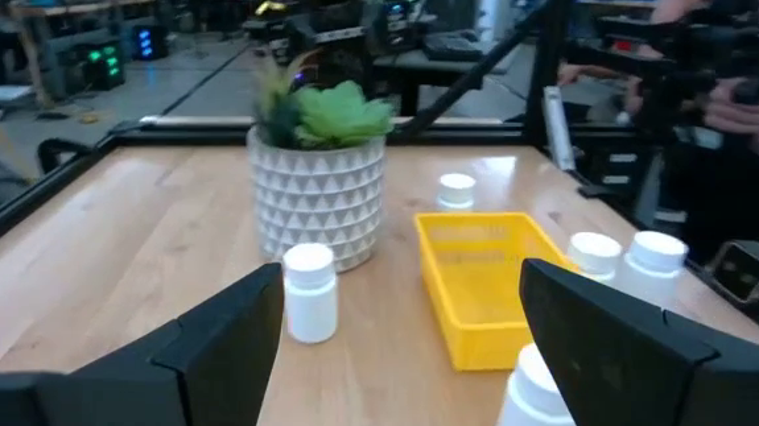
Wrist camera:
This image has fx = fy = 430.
Numbering the items starting from the image's left edge, which gets number 1, the white bottle at column 308, row 260 or the stored bottle at column 595, row 249?
1: the white bottle
2: the stored bottle

1: the white bottle

If the arm jogs its gripper a bit to the left in the camera image, does that move it toward or away from the stored bottle at column 595, row 249?
1: toward
2: away from

2: away from

